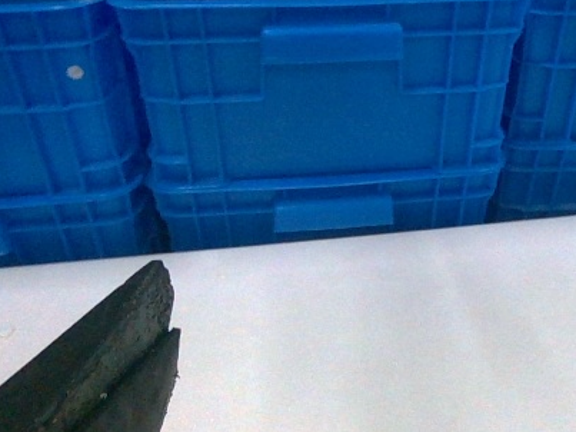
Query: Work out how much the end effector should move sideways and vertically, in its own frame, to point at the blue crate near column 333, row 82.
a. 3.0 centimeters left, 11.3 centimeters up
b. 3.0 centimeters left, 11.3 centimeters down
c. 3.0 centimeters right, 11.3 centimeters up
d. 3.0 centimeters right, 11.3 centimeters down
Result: b
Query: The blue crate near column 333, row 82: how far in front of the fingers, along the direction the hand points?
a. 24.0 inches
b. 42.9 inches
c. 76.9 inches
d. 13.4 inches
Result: d
